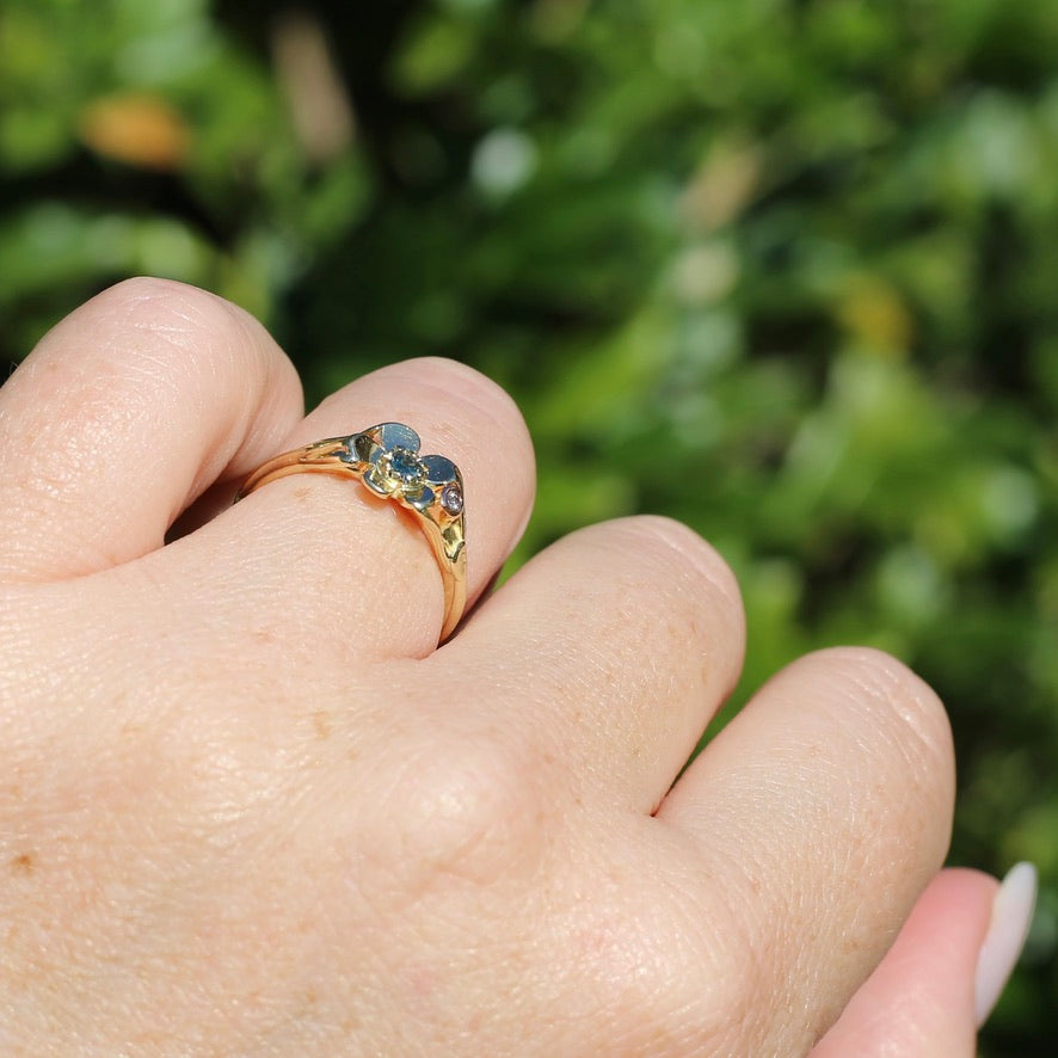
<question>I need to know which of point (803, 831) and point (762, 603) is farther from the camera.</question>
<answer>Point (762, 603).</answer>
<question>Please tell me the depth of the gold ring @ (393, 483) as seen from the camera. In mm, please.</question>
<answer>157 mm.</answer>
<question>How far are point (803, 831) and the gold ring @ (393, 483) from each other in mm?</question>
<answer>42 mm.</answer>
<question>i need the depth for point (238, 676)
In mm, please.</question>
<answer>147 mm.</answer>
<question>How far back from the lens is point (576, 721) in mm?</question>
<answer>154 mm.</answer>
<question>How far are point (238, 676) and point (762, 603) from each other in mm?</question>
<answer>101 mm.</answer>
